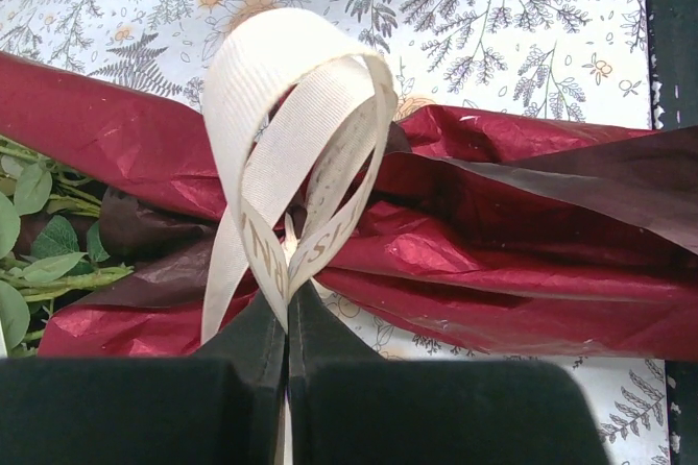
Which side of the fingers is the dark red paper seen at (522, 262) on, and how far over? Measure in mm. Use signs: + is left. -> -78
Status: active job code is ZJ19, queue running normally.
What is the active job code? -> ZJ19
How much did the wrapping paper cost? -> Can't tell from the photo
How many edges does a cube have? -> 12 edges
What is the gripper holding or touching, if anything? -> It is holding a cream ribbon between its tips.
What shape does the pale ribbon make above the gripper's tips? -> A loop
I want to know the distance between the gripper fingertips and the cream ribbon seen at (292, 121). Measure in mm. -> 53
